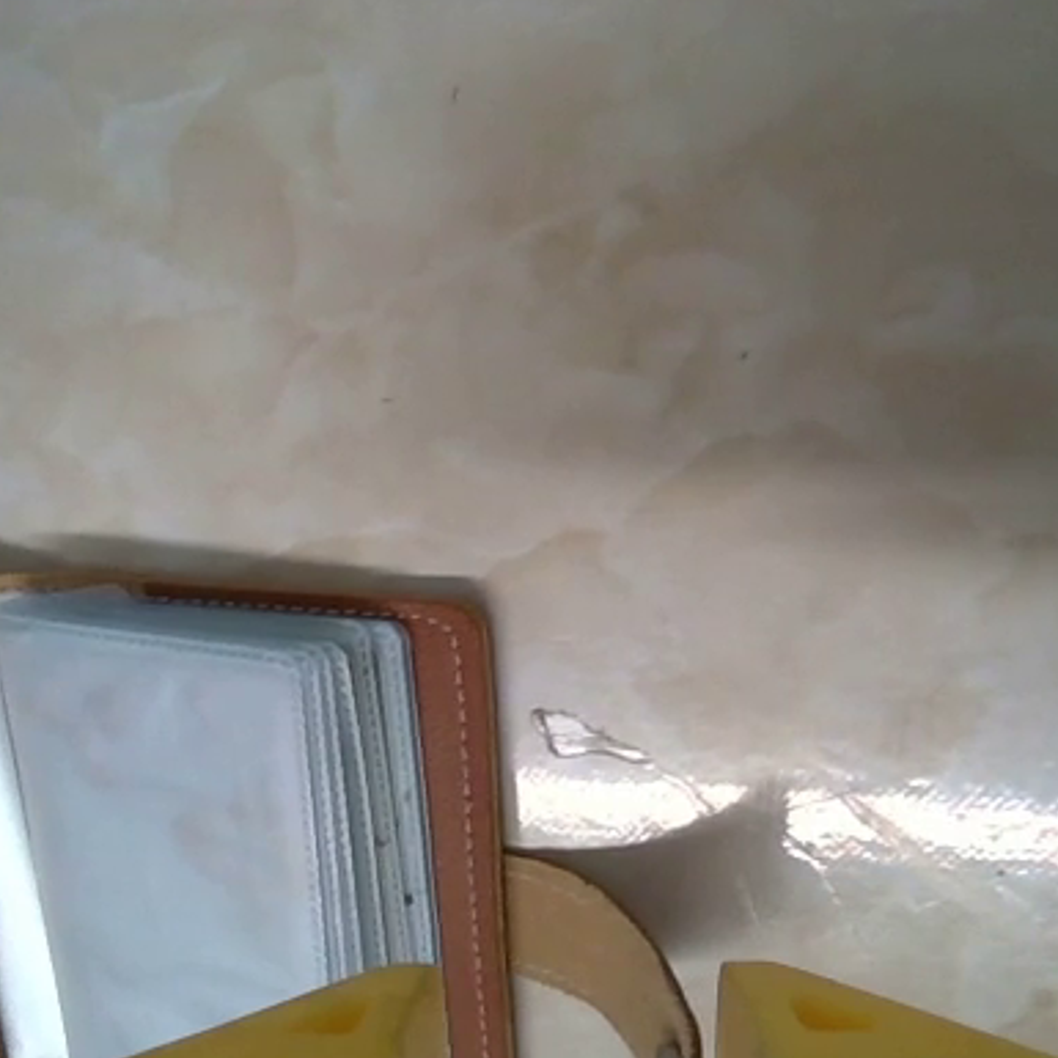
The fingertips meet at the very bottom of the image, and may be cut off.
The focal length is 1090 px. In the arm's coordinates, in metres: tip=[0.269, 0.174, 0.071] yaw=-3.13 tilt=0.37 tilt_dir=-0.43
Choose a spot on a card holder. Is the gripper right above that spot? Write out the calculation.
Card holder: pixel (111, 872)
Spot straight below the gripper: (729, 735)
Offset right in the image ~ -0.096 m
Offset up in the image ~ -0.030 m
Image right, in the arm's axes = (cos(yaw), sin(yaw)) = (cos(-3.13), sin(-3.13)) = (-1.000, -0.012)
Image up, in the arm's axes = (-sin(yaw), cos(yaw)) = (0.012, -1.000)
Move = offset right * image right + offset up * image up = -0.096 * (-1.000, -0.012) + (-0.030) * (0.012, -1.000) = (0.096, 0.031) m
Target = tip + move = (0.269, 0.174) + (0.096, 0.031) = (0.365, 0.205) m
Distance to move = sqrt(0.096**2 + 0.031**2) = 0.101 m
Lined up (within 0.02 m)? 0.101 >= 0.02, so no
